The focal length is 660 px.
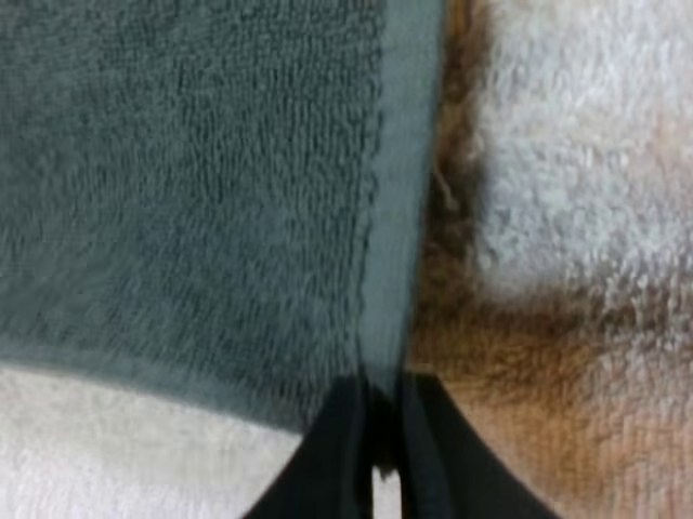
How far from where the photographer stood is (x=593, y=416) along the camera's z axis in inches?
5.39

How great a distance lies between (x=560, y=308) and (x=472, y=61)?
0.053 meters

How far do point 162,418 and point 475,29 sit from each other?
0.135 meters

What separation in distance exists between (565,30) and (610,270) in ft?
0.153

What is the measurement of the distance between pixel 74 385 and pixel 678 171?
177mm

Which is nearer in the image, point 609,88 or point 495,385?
point 609,88

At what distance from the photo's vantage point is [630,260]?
0.418 ft

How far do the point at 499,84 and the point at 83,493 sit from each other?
7.06 inches

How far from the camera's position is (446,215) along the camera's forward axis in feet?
0.465

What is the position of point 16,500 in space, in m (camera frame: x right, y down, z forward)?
(-0.117, 0.080, 0.231)

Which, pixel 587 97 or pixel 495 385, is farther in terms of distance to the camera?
pixel 495 385

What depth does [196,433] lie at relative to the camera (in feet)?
0.616

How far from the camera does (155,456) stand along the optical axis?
0.646ft

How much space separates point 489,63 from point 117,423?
14.9 cm

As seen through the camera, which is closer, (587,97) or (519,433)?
(587,97)

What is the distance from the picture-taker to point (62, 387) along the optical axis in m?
0.209

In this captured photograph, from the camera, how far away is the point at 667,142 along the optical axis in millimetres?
121

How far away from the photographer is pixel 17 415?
8.71 inches

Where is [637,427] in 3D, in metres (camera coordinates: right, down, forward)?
(0.057, 0.032, 0.134)

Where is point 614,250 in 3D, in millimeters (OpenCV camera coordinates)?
(50, -4, 128)

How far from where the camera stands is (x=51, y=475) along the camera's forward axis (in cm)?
22.0
